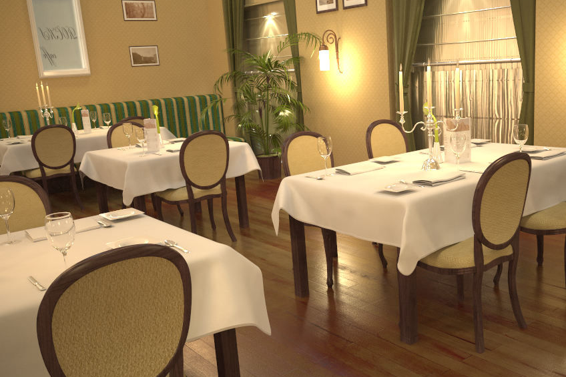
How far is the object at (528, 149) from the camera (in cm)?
393.2
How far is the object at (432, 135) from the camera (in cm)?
372.5
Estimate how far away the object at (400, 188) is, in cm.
297.8
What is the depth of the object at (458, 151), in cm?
328.5
